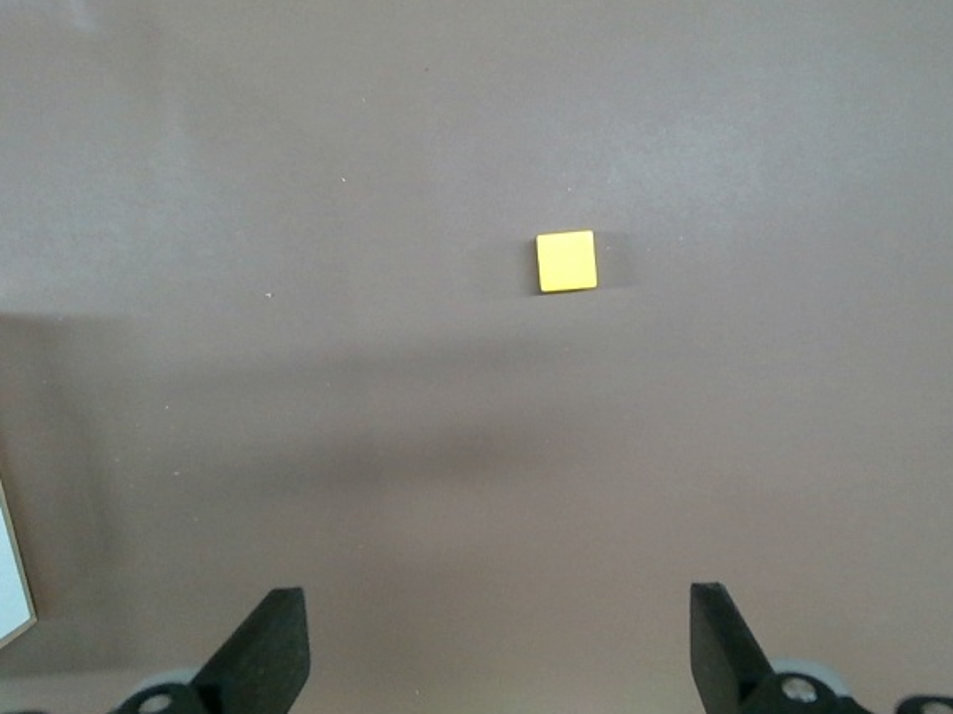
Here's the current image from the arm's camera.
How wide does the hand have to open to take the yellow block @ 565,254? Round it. I'd say 5 cm.
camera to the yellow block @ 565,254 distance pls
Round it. 58 cm from the camera.
